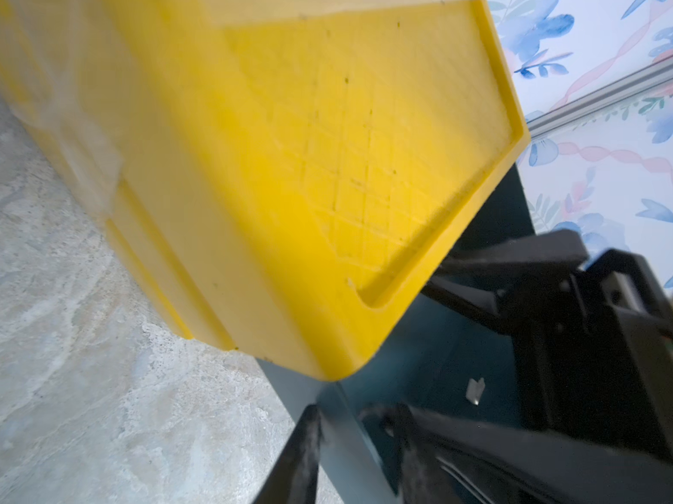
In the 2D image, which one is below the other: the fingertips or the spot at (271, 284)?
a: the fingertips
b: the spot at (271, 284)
a: the fingertips

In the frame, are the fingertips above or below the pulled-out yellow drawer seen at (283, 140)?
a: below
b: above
a: below

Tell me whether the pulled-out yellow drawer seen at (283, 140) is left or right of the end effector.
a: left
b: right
a: left

